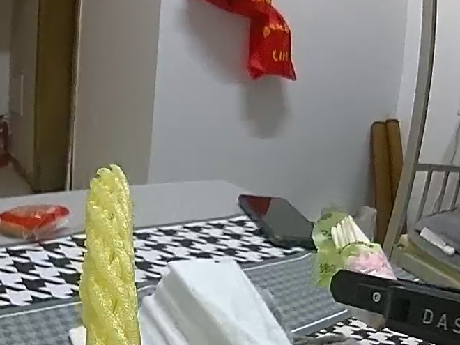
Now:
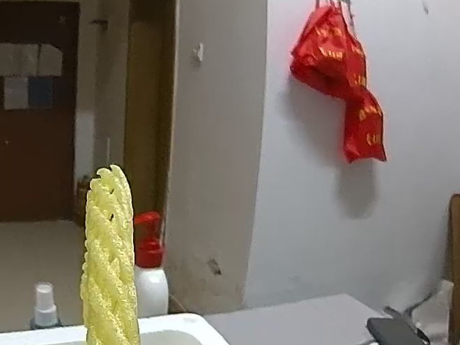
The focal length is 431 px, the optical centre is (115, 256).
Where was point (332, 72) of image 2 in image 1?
out of view
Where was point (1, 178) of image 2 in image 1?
out of view
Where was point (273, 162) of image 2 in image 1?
[171, 77]
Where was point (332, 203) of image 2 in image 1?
[238, 121]
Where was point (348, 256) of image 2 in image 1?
[258, 176]
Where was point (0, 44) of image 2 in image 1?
out of view
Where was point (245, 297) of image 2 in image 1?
hidden
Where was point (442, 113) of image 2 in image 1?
[361, 39]
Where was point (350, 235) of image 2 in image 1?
[259, 154]
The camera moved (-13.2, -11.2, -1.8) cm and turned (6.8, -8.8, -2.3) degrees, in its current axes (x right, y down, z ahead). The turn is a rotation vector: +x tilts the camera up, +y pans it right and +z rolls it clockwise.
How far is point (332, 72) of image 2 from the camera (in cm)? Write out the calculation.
Match in image 1: out of view, so can't triangulate
Estimated depth: about 125.8 cm
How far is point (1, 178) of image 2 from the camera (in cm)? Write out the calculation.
Match in image 1: out of view, so can't triangulate
Estimated depth: about 379.6 cm
